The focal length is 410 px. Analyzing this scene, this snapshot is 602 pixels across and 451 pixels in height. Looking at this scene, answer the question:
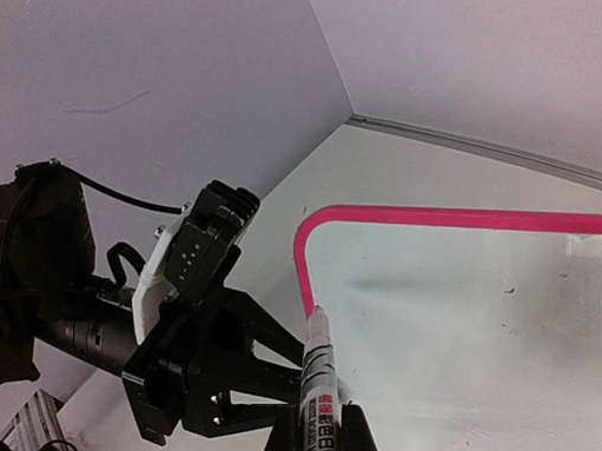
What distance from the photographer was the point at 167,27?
49.4cm

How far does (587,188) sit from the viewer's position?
0.427m

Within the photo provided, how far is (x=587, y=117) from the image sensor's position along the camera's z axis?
41.0 centimetres

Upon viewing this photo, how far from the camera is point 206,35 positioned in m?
0.535

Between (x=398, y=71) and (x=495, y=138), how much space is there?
18.7 centimetres

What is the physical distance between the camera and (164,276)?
187 millimetres

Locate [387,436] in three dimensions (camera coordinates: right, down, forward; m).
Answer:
(0.048, 0.122, 0.210)

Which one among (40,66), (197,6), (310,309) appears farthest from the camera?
(197,6)

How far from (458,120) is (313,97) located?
0.257 metres

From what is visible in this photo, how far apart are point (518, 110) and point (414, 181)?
18.4 cm

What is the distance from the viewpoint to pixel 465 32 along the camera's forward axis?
46.1 centimetres

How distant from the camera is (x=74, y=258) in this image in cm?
20.8

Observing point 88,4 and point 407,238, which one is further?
point 88,4

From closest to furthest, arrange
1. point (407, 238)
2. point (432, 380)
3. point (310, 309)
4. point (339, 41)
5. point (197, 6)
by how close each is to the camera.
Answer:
point (407, 238)
point (432, 380)
point (310, 309)
point (197, 6)
point (339, 41)

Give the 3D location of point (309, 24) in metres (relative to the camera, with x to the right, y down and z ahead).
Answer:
(0.011, -0.344, 0.637)

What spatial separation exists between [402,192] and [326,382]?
47.8 centimetres

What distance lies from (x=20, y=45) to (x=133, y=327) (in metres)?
0.403

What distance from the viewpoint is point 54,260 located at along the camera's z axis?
0.199 meters

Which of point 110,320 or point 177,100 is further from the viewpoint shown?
point 177,100

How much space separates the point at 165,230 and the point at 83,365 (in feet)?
1.724

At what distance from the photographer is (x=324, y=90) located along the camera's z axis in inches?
27.87

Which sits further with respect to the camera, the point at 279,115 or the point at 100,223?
the point at 279,115

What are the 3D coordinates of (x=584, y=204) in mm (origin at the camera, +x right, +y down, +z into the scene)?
(348, -24, 414)
